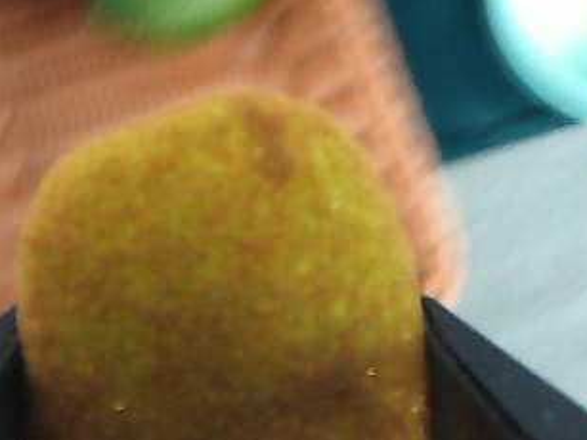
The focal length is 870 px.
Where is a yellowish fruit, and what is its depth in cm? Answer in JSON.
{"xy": [224, 328], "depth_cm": 10.2}
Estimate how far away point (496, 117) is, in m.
0.415
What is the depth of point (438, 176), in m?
0.411
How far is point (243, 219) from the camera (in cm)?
10.5
